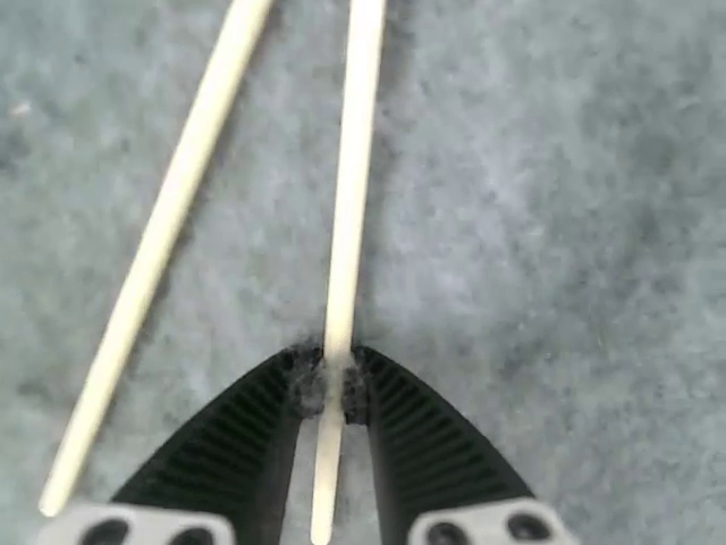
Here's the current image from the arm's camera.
What distance is the gripped chopstick @ (349, 204) from the camera at (mm)? Format: JSON
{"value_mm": 109}
depth of the loose chopstick @ (159, 243)
[mm] Format: JSON
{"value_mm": 108}
Depth of the point at (461, 265) from the viewer (mm)? Format: JSON
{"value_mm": 122}
